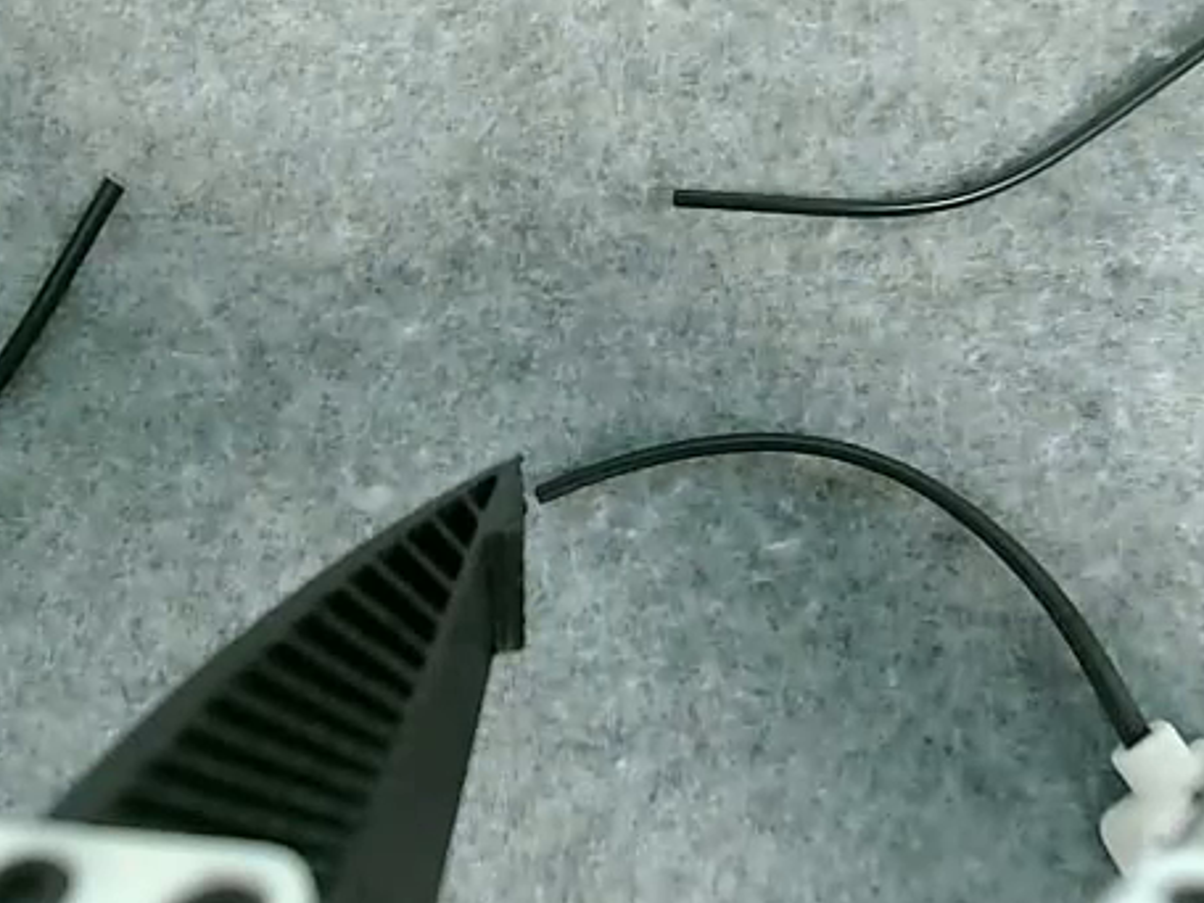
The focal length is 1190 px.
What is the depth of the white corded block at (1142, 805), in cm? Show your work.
Real span ~ 2.4 cm
Edge pixels: (1114, 864), (1177, 733)
Span in pixels = sqrt((1177 - 1114)**2 + (864 - 733)**2) = 145 px
Distance = focal length * real span / span in pixels = 1190 * 2.4 / 145 = 19.7 cm
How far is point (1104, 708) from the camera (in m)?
0.205
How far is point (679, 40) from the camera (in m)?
0.239
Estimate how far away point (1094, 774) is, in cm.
20.3
